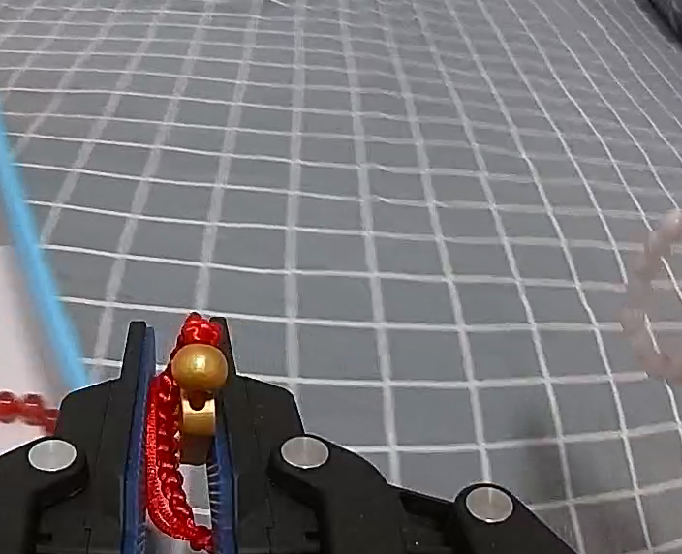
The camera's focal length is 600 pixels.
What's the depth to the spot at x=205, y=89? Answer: The depth is 476 mm.
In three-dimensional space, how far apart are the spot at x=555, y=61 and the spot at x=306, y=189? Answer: Looks like 423 mm.
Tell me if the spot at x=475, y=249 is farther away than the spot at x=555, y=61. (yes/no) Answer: no
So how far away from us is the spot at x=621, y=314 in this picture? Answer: That's 380 mm.
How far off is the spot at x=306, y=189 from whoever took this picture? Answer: It's 407 mm away.
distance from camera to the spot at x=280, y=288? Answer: Depth: 342 mm.
